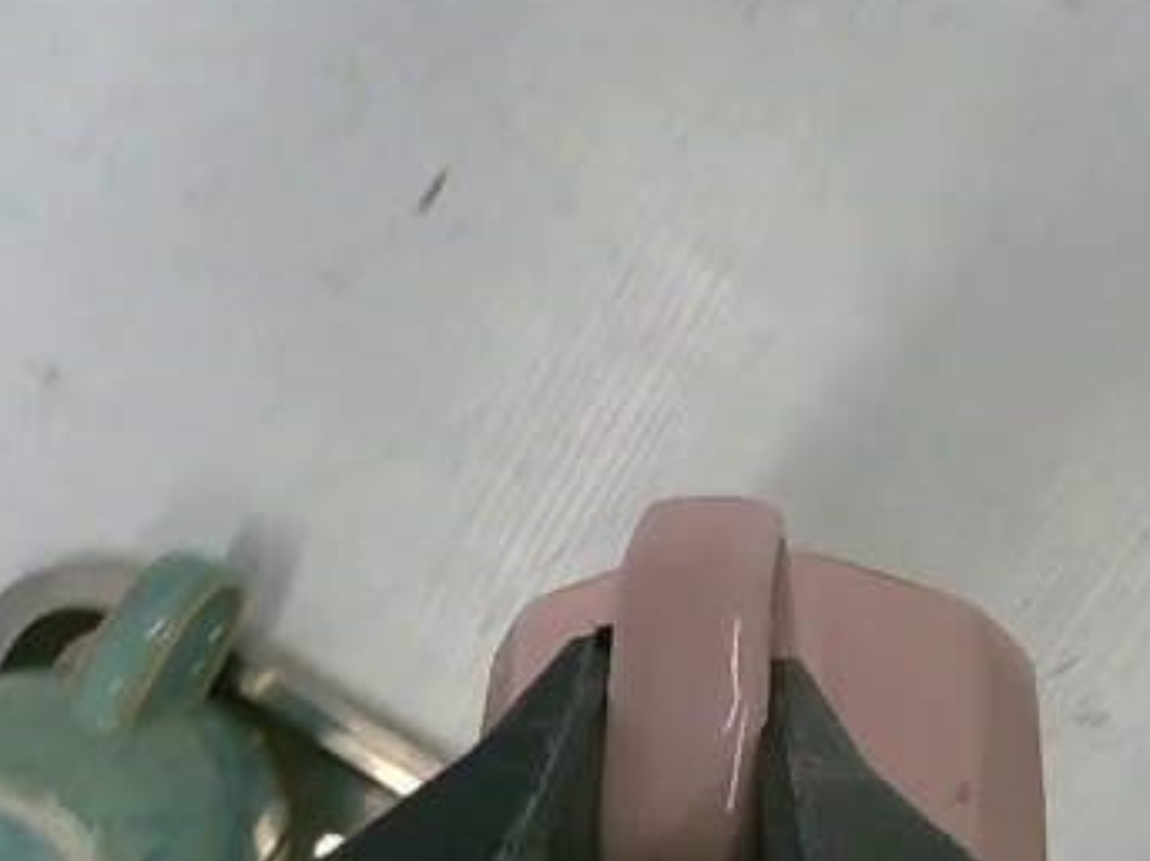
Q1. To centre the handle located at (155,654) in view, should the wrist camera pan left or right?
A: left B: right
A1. A

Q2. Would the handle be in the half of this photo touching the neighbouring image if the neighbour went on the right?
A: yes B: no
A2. B

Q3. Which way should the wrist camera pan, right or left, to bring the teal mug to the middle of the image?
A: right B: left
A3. B

